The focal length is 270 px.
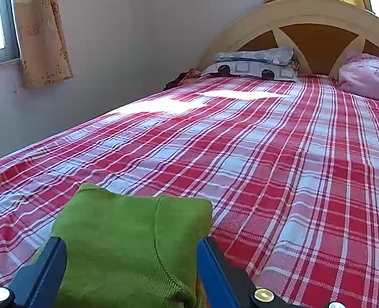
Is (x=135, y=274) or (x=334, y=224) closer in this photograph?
(x=135, y=274)

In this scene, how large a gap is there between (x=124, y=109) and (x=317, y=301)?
95.8cm

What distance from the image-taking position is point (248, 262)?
30.9 cm

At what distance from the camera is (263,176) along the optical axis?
0.497 metres

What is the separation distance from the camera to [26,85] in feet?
4.291

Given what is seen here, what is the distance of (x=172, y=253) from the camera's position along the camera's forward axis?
0.263 metres

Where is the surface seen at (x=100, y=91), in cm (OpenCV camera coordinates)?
(-63.6, -47.1, 184.8)

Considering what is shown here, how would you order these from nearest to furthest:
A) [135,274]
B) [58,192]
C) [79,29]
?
[135,274], [58,192], [79,29]

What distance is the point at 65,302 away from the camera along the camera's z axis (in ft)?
0.659

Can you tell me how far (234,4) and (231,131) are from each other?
59.74 inches

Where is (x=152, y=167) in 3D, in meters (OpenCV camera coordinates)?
(-0.077, 0.029, 0.552)

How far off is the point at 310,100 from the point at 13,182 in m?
1.099

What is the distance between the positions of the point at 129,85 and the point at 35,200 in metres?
1.793

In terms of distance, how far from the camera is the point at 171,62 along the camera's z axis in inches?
87.81

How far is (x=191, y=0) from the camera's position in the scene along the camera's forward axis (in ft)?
6.281

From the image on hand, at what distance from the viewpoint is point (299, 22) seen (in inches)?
60.75

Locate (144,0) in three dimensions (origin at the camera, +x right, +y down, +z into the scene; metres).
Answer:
(-0.332, -1.399, 2.112)

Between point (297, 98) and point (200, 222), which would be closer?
point (200, 222)

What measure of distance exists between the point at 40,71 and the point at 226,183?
1339 mm

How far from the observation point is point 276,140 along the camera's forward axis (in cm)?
64.2

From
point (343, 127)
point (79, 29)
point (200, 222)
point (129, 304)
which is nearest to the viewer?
point (129, 304)

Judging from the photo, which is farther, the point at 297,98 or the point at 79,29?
the point at 79,29

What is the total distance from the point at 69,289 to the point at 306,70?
185.5cm
